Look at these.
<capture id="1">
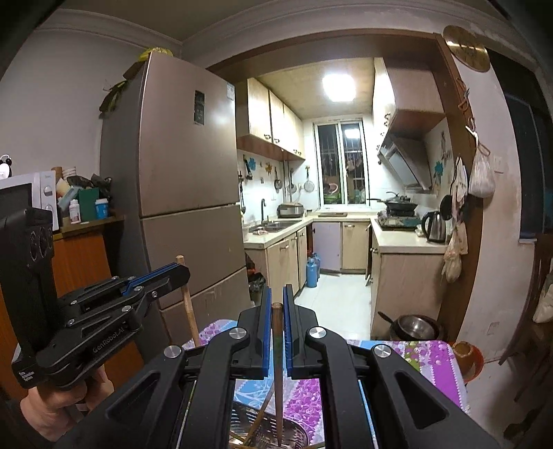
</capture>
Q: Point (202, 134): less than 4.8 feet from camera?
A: Yes
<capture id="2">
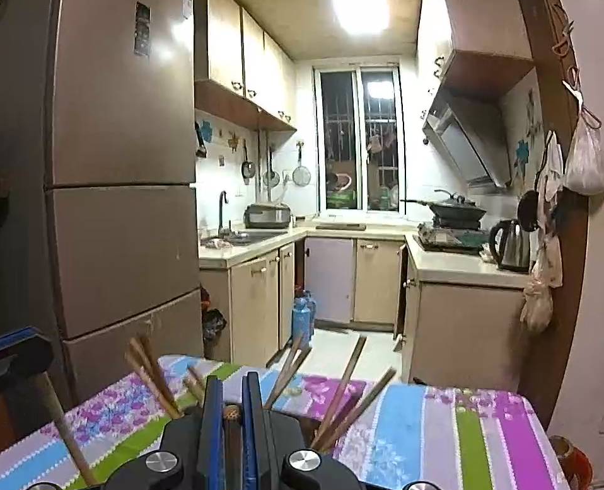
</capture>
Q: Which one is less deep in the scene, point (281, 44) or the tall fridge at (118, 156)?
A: Closer: the tall fridge at (118, 156)
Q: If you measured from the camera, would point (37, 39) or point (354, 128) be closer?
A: Point (37, 39) is nearer the lens.
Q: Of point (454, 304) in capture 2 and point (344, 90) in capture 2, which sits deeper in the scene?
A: My answer is point (344, 90) in capture 2.
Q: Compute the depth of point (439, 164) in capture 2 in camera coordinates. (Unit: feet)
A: Looks like 10.4 feet.
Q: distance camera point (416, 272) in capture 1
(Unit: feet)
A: The camera is 3.8 feet from point (416, 272) in capture 1.
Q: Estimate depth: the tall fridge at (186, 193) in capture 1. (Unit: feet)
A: Close to 2.6 feet.
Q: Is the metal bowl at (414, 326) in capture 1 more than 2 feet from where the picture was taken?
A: Yes
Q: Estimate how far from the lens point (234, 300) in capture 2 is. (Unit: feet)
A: Somewhere near 5.7 feet.
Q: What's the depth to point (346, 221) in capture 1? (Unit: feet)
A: 8.8 feet from the camera.
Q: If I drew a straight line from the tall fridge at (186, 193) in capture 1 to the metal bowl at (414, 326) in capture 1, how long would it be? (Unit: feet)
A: They're about 5.0 feet apart.
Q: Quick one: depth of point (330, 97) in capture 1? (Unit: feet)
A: I'd say 7.2 feet.
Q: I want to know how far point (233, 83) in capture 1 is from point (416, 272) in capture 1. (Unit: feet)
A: roughly 6.3 feet
